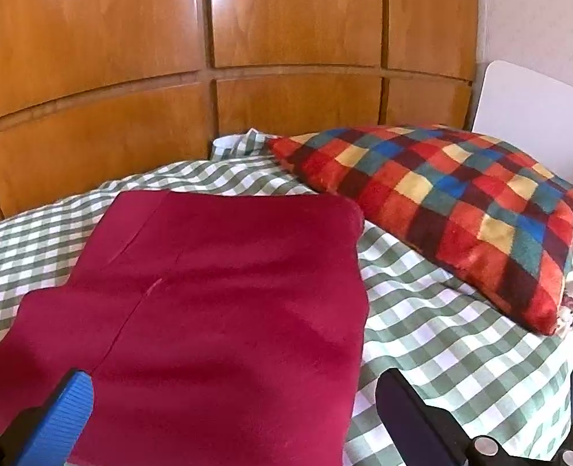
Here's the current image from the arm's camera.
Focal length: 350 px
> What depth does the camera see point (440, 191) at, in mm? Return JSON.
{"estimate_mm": 378}
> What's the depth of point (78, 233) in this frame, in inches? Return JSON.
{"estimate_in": 14.5}
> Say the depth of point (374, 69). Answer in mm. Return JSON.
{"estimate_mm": 707}
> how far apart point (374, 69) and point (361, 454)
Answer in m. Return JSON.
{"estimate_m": 0.734}
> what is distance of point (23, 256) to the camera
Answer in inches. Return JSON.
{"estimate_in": 12.7}
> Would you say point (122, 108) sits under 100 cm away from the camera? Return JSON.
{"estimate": true}
